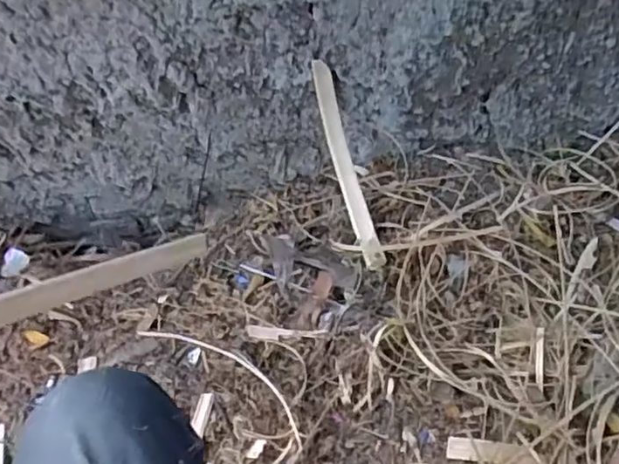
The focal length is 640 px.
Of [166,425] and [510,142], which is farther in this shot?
[510,142]

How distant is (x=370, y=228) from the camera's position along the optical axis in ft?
3.22

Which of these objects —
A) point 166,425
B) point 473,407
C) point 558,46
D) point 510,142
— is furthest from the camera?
point 510,142

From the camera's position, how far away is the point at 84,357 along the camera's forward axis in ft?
3.19

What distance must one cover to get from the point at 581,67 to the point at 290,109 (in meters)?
0.46

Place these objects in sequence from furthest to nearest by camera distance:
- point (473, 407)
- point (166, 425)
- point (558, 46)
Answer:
point (558, 46) → point (473, 407) → point (166, 425)

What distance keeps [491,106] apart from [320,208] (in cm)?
32.5

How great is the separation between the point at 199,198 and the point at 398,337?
45.6 cm

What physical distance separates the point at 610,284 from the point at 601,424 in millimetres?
224

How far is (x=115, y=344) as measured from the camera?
987 millimetres

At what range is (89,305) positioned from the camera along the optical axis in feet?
3.36

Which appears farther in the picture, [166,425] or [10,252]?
[10,252]

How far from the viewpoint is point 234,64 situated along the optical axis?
3.101 ft

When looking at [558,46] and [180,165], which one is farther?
[180,165]

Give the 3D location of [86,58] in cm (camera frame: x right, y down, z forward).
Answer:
(-31.5, -24.7, 91.9)

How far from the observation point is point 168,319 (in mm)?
1012

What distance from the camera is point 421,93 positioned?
997 millimetres

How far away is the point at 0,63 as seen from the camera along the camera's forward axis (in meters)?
0.92

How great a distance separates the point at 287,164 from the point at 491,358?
47.0 centimetres

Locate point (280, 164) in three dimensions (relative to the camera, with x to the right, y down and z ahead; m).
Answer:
(-0.049, -0.116, 1.101)

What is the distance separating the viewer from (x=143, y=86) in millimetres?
951

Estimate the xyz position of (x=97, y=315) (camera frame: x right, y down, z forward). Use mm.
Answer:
(-333, 131, 1020)

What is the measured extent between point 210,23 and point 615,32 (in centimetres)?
59.9
